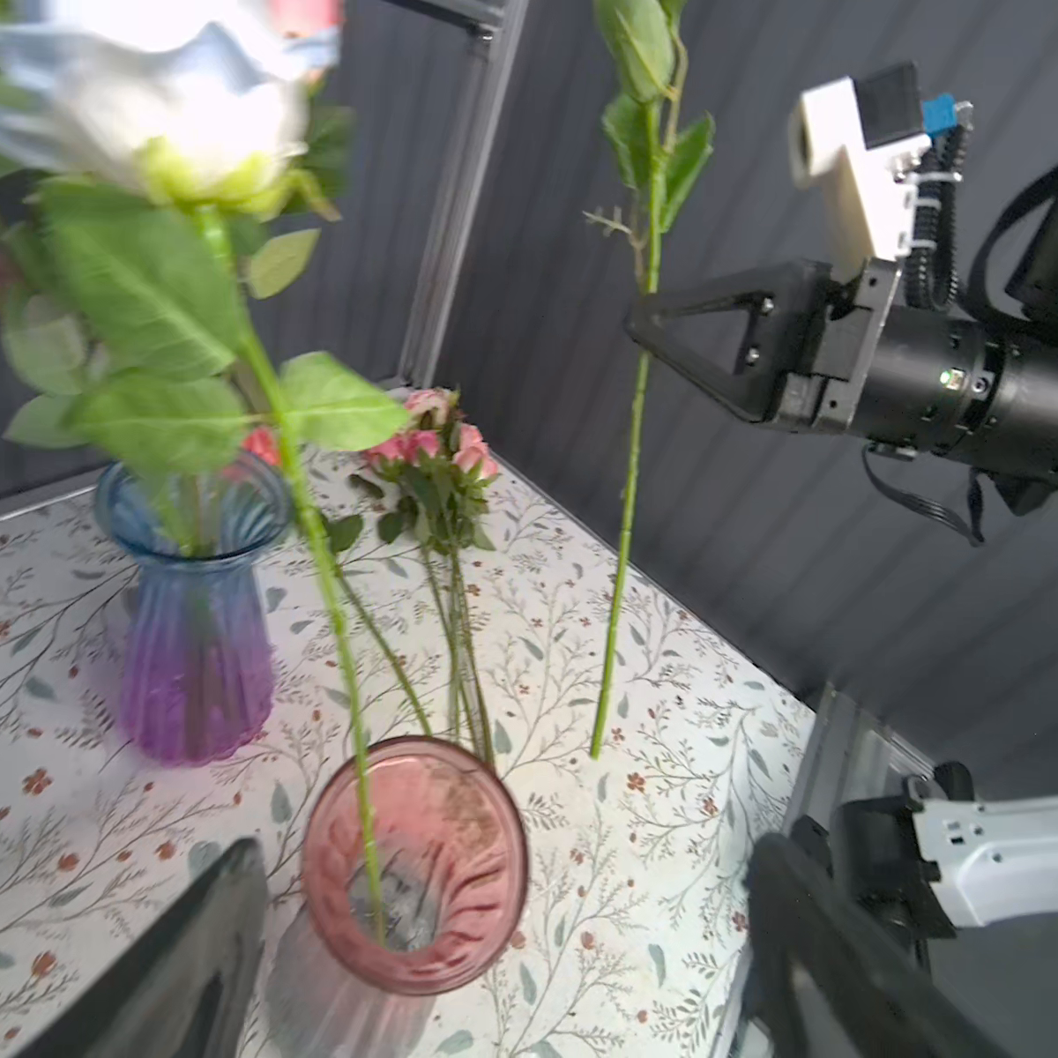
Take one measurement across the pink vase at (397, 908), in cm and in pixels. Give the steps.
Real size ≈ 8.7 cm
Edge pixels: (302, 884), (510, 937)
Size in the image = √((510 − 302)² + (937 − 884)²) = 215 px
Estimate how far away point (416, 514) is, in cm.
70.1
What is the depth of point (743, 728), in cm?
65.7
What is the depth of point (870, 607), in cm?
69.1
